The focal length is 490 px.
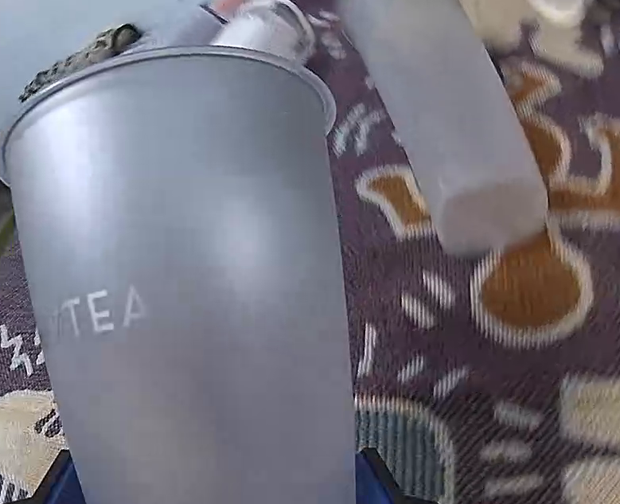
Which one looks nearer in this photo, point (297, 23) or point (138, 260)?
point (138, 260)

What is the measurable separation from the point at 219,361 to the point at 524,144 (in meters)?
0.171

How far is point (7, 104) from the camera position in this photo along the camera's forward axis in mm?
2087

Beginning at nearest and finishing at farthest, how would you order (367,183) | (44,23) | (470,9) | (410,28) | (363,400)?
(363,400) < (410,28) < (367,183) < (470,9) < (44,23)

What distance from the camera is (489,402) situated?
0.614 feet

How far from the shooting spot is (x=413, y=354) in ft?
0.703

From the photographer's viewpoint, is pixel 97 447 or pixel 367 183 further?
pixel 367 183

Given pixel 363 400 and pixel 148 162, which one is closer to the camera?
pixel 148 162

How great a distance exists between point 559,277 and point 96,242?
197 mm

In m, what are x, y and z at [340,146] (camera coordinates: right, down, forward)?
(0.021, -0.069, 0.317)

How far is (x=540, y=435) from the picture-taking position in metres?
0.170

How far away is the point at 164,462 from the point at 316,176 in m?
0.067

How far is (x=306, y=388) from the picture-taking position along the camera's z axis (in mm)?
94

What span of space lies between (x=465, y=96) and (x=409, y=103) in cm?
3.0

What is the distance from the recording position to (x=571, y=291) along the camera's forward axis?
199mm

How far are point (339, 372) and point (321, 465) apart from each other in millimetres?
20

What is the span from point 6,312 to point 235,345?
388mm

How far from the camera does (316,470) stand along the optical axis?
95 mm

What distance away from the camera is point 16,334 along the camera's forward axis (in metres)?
0.359

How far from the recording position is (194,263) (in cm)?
8.3

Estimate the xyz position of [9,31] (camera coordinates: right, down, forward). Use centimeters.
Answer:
(-126.6, -106.0, 173.5)

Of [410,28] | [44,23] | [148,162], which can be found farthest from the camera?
[44,23]

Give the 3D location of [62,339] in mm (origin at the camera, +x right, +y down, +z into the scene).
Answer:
(-48, 16, 85)
